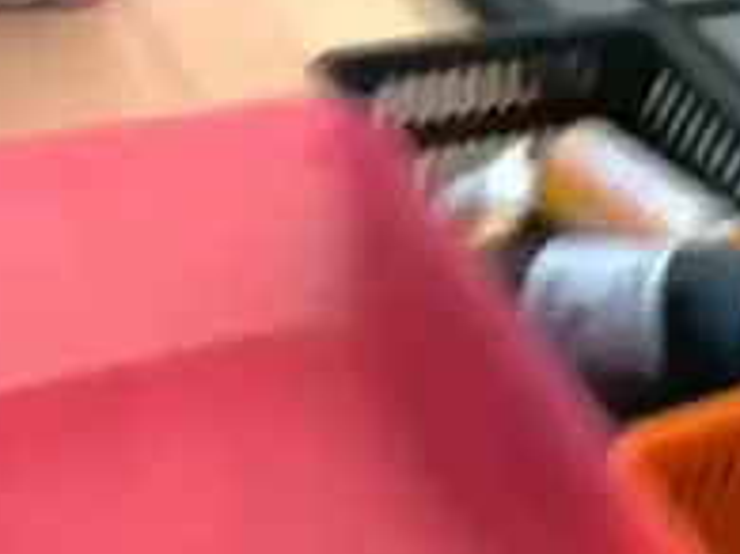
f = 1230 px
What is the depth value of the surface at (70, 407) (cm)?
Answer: Seen from the camera, the surface at (70, 407) lies at a depth of 32 centimetres.
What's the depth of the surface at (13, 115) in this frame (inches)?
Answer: Along the camera's viewing axis, the surface at (13, 115) is 16 inches out.
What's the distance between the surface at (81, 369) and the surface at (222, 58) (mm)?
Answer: Taking depth into account, the surface at (81, 369) and the surface at (222, 58) are 156 millimetres apart.
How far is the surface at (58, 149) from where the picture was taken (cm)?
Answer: The z-distance from the camera to the surface at (58, 149) is 30 centimetres.
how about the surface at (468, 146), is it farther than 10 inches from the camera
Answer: yep
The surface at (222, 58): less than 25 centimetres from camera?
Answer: nope
